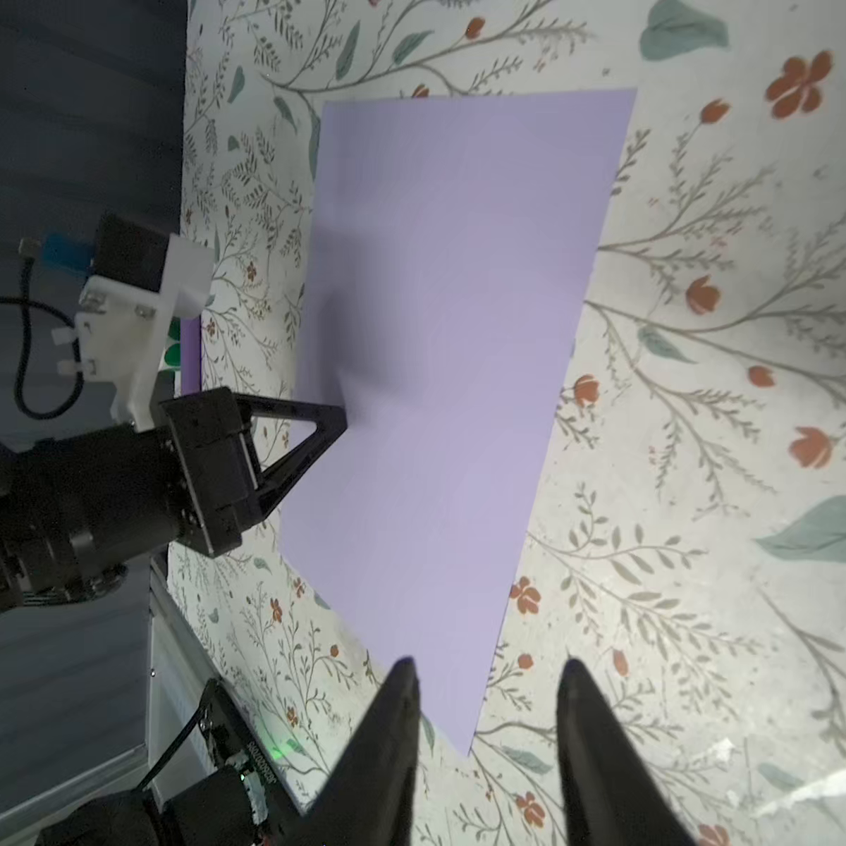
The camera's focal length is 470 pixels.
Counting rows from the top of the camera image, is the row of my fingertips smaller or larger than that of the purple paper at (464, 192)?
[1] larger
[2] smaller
[1]
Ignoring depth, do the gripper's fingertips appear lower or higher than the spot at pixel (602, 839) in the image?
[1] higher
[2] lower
[1]
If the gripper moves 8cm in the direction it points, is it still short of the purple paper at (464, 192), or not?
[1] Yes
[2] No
[1]
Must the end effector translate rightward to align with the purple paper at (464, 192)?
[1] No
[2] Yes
[1]
